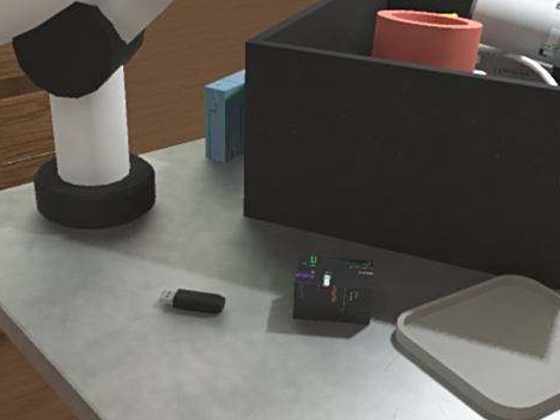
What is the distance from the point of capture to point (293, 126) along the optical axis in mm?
739

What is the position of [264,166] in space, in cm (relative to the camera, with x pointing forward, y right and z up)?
(76.8, -1.4, 4.0)

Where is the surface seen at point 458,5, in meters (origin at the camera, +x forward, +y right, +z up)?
(1.025, 0.218, 0.249)

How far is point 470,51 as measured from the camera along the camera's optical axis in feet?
2.612

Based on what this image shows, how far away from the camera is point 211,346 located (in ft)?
2.008

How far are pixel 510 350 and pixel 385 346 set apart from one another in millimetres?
93

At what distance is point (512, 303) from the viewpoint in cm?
67.1

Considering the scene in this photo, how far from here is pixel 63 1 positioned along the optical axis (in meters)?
0.677

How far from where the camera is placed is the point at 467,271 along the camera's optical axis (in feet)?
2.365

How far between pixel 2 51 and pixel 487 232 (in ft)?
4.605

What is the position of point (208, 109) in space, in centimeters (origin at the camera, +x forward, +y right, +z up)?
(89.7, -7.6, 10.8)

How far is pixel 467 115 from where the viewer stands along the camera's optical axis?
670 mm

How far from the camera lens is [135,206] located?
77.7 cm

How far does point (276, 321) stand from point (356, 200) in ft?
0.509

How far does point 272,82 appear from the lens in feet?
2.393
